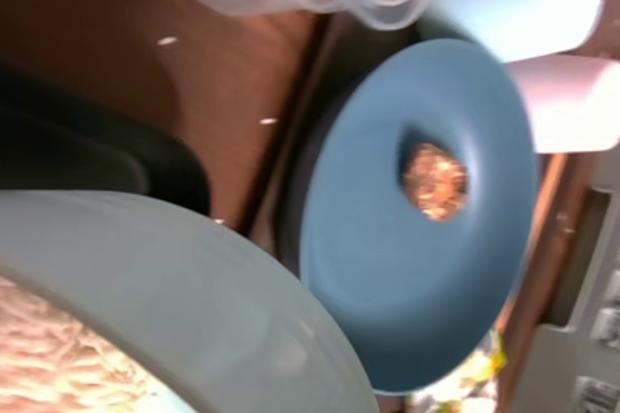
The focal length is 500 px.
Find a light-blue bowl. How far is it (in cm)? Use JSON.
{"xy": [409, 276], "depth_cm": 34.5}
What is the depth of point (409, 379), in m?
0.31
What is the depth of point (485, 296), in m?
0.36
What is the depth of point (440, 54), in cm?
25.7
